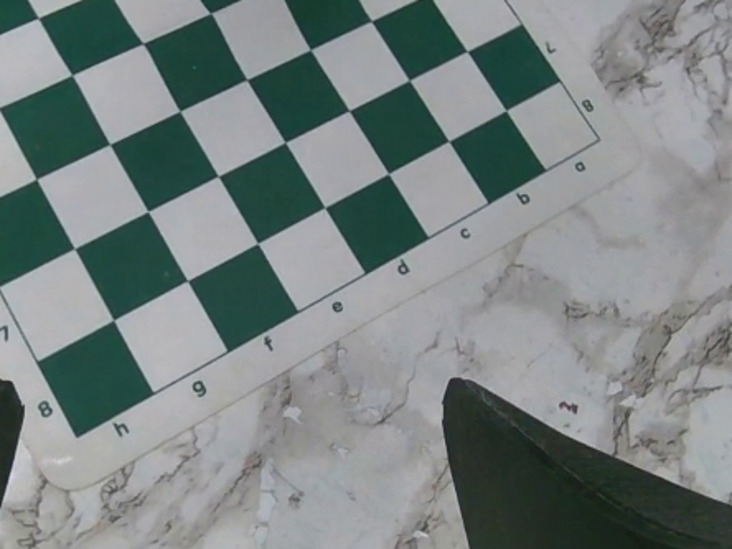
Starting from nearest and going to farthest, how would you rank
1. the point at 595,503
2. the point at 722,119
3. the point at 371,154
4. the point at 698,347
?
the point at 595,503
the point at 371,154
the point at 698,347
the point at 722,119

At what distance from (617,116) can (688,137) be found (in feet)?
0.14

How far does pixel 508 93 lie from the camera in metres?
0.39

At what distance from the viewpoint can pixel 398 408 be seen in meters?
0.33

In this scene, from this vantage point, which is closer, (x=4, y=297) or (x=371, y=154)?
(x=4, y=297)

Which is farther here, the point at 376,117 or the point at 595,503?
the point at 376,117

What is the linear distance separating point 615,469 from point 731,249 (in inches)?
13.27

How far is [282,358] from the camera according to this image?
31.9 centimetres

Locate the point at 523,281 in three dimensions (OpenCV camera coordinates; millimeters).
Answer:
(75, 4, 361)

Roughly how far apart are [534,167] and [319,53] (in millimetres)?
123

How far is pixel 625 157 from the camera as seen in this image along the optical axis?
1.294 feet

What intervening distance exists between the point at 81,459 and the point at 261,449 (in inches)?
3.02

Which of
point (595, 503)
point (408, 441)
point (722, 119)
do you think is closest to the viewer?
point (595, 503)

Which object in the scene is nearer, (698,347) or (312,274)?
(312,274)

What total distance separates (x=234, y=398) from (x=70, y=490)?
0.261 feet

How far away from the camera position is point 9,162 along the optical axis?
0.31 metres

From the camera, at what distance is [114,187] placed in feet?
1.04

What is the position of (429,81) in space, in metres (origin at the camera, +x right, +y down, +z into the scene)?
(0.030, -0.097, 0.375)

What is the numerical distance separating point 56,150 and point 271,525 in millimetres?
194

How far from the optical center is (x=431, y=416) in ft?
1.09

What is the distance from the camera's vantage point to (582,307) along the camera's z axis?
0.37 metres

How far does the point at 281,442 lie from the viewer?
0.31 metres

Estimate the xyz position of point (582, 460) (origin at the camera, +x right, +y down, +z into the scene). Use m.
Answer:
(0.030, 0.026, 0.103)
